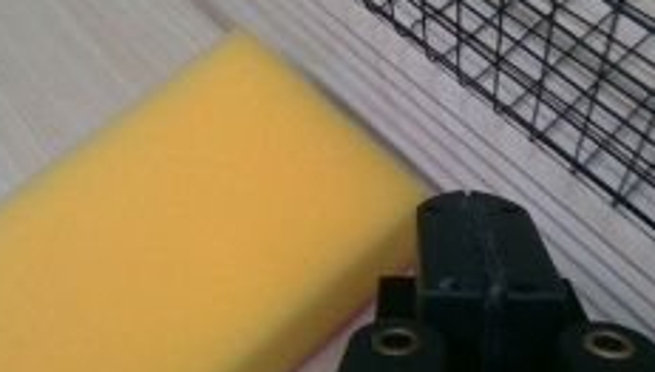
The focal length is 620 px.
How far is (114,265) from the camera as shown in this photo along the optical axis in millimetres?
136

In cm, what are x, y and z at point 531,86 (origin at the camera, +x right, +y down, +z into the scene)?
(5.7, -2.8, 16.7)

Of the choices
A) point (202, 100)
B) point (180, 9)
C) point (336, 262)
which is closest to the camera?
point (336, 262)

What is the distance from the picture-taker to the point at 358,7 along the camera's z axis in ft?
0.636

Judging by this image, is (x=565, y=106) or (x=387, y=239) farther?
(x=565, y=106)

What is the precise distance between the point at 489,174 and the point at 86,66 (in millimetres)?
131

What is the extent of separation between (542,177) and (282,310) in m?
0.076

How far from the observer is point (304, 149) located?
5.46 inches

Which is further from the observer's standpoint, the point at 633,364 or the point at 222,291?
the point at 222,291

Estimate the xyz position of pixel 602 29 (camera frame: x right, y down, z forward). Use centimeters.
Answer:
(7.8, -4.4, 16.7)

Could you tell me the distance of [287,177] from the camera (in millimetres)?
136

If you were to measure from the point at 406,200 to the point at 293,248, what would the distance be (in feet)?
0.084

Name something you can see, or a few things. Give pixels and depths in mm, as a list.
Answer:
- sponge (129, 282): 133 mm

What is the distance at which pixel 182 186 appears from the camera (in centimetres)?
14.1

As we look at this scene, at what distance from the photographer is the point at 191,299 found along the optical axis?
12.9 cm

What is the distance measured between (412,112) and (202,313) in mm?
81

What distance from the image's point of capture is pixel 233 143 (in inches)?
5.65

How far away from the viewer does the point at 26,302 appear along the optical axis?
5.38 inches
